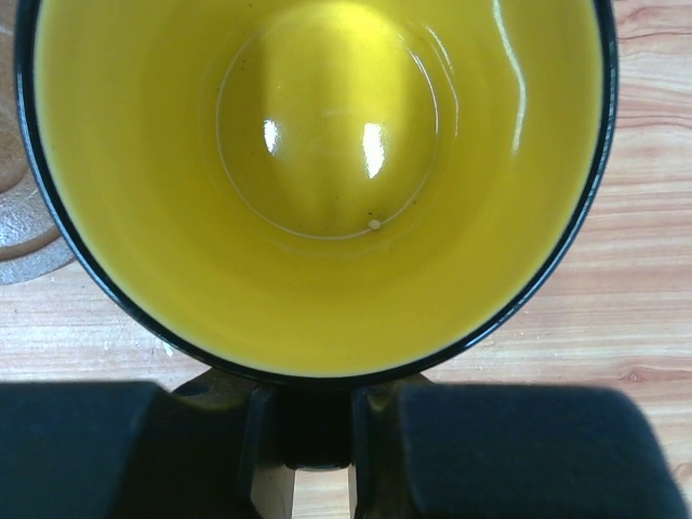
camera to pixel [682, 307] distance pls
[1] 208mm
[2] 294mm

1

How far apart, point to point, are the amber-yellow cup at [324, 162] and pixel [543, 301]?
[1] 73mm
[2] 126mm

2

Depth-wise, which is further back, pixel [575, 203] or pixel [315, 229]?
[1] pixel [575, 203]
[2] pixel [315, 229]

2

Let me know the depth of the amber-yellow cup at [324, 162].
[1] 149mm
[2] 295mm

1

Which is at a greater distance from the camera, pixel [543, 301] or pixel [118, 195]?
[1] pixel [118, 195]
[2] pixel [543, 301]

2

Estimate the camera's range to pixel [383, 119].
[1] 148mm
[2] 60mm
[3] 94mm
[4] 38mm

1

What's the depth of pixel [401, 350] in this frame?
[1] 82mm
[2] 164mm

1

